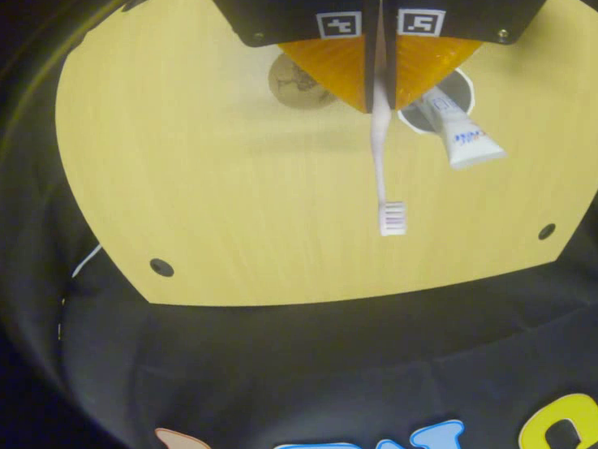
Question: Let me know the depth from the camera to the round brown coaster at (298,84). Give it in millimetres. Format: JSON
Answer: {"value_mm": 257}

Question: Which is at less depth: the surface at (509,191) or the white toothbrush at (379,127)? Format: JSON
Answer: {"value": "white toothbrush at (379,127)"}

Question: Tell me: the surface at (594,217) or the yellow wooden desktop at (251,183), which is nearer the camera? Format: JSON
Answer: {"value": "yellow wooden desktop at (251,183)"}

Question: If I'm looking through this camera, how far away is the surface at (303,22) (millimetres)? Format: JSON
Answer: {"value_mm": 60}

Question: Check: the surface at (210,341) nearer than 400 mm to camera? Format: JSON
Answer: {"value": false}

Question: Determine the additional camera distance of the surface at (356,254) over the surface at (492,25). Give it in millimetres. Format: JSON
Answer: {"value_mm": 425}

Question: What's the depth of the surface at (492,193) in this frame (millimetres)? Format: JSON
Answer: {"value_mm": 367}

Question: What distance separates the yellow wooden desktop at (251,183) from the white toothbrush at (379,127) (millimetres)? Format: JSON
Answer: {"value_mm": 247}

